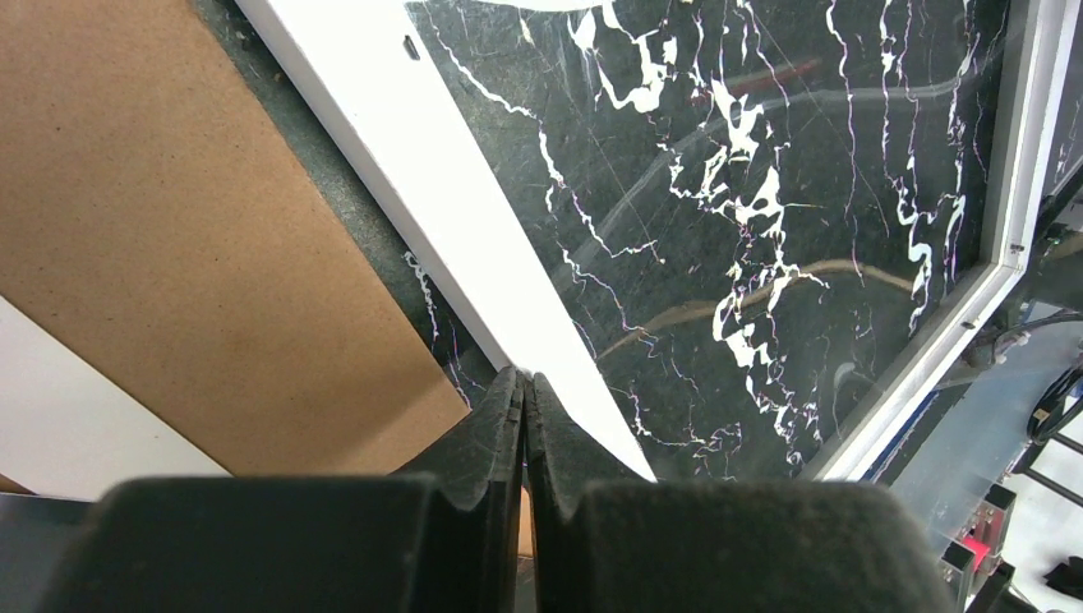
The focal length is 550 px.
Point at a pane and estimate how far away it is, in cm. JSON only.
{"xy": [734, 146], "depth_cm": 20.2}
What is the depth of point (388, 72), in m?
0.102
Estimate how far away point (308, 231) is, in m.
0.126
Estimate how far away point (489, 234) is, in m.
0.129
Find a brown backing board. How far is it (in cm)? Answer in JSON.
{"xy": [181, 261], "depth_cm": 11.4}
